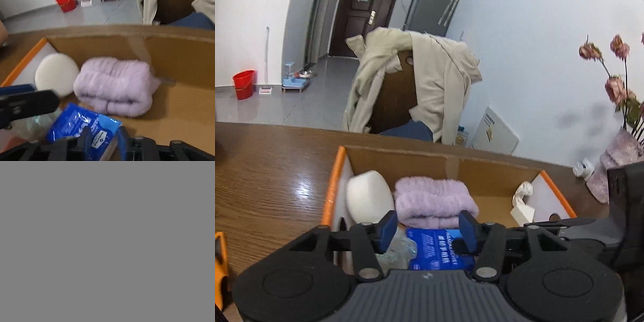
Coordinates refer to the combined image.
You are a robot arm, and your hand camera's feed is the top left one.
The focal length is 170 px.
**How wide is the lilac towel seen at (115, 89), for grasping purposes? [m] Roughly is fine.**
Close to 0.07 meters.

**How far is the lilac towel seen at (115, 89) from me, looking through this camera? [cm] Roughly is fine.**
Close to 19 centimeters.

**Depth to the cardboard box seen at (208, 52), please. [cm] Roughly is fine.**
It's 16 centimeters away.

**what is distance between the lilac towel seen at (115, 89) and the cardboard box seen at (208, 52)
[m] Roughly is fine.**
About 0.11 meters, straight-line.

